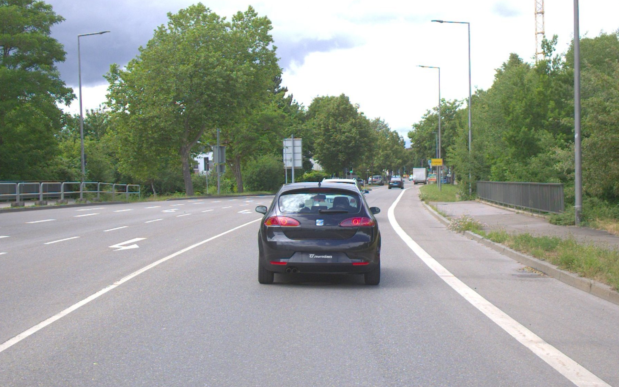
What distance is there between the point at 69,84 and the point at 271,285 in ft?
168

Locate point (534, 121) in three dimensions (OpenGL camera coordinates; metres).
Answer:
(11.21, 3.54, -58.74)

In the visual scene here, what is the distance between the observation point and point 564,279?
17462mm

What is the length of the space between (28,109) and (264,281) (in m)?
42.7

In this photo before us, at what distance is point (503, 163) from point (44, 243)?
39611mm

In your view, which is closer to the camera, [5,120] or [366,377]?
[366,377]

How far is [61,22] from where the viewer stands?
61.0 metres

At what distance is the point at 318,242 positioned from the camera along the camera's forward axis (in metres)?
15.6

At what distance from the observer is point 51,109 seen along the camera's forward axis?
58226 mm

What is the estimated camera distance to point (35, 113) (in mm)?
56700

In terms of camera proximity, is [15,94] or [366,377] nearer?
[366,377]

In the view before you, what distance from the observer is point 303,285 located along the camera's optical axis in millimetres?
15995

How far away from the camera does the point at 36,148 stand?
2460 inches

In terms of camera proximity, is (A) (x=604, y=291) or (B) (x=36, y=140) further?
(B) (x=36, y=140)

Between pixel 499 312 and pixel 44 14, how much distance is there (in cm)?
5093

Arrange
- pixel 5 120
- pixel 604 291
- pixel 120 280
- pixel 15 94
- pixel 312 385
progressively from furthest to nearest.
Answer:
pixel 15 94
pixel 5 120
pixel 120 280
pixel 604 291
pixel 312 385

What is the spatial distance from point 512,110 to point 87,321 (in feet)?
173

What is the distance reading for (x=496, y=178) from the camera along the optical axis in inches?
2294

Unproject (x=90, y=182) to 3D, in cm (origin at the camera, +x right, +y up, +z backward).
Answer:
(-1252, 61, -6744)

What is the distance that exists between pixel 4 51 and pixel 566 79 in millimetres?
28311

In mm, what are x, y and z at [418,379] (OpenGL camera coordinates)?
(828, -1401, -8959)

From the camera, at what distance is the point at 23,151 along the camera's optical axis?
6369cm

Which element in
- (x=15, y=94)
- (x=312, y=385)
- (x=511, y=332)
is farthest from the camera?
(x=15, y=94)
